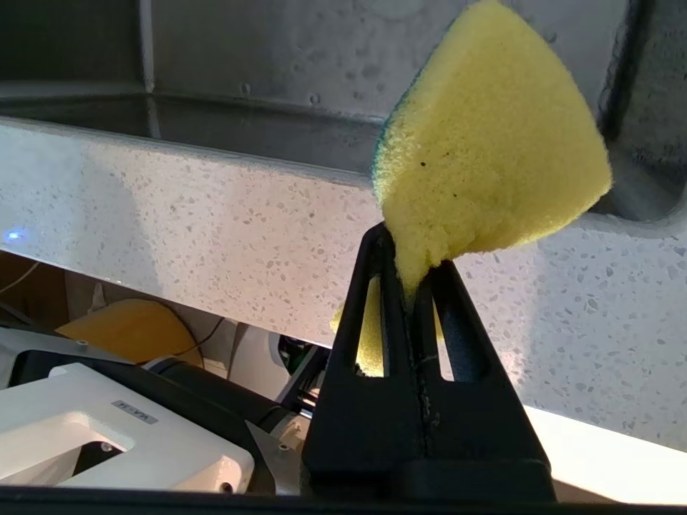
* **depth at the surface at [134, 97]:** 50.1 centimetres
* **camera depth of the surface at [680, 332]:** 19.4 centimetres
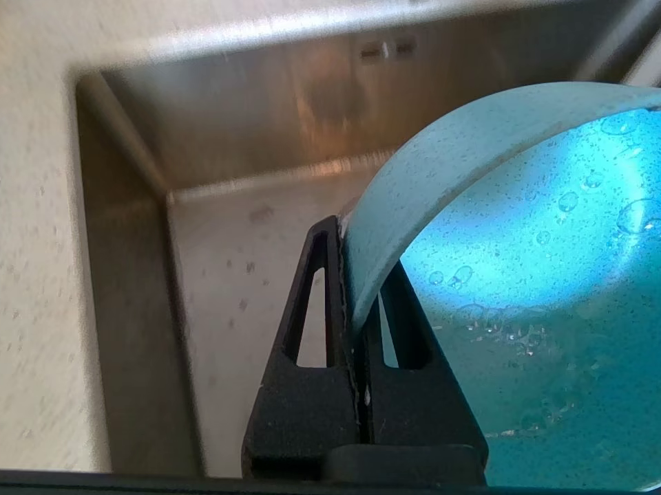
* **depth at the surface at [120, 383]:** 28.4 centimetres
* **camera depth of the surface at [217, 313]:** 48.0 centimetres
